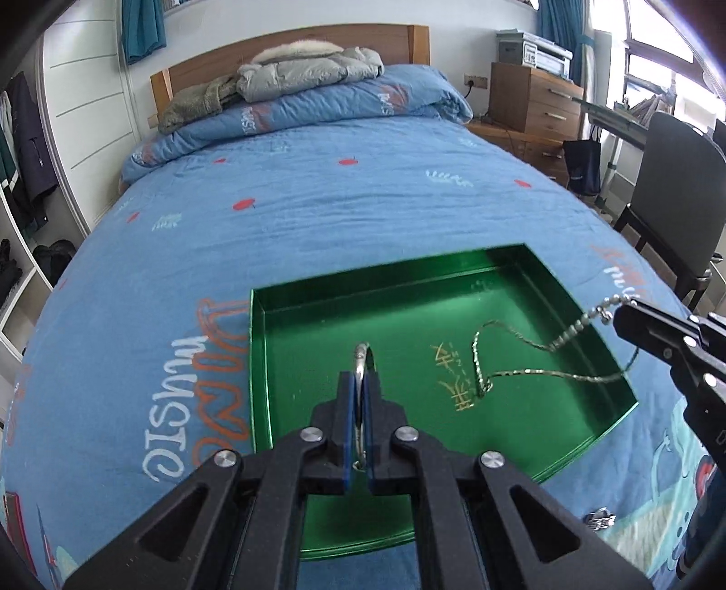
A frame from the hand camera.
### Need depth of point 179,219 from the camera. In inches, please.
17.3 in

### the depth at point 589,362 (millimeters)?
198 mm

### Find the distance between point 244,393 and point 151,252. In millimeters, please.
352 mm

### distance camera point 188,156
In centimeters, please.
83.3 cm

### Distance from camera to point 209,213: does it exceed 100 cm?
No

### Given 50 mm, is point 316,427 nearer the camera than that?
No

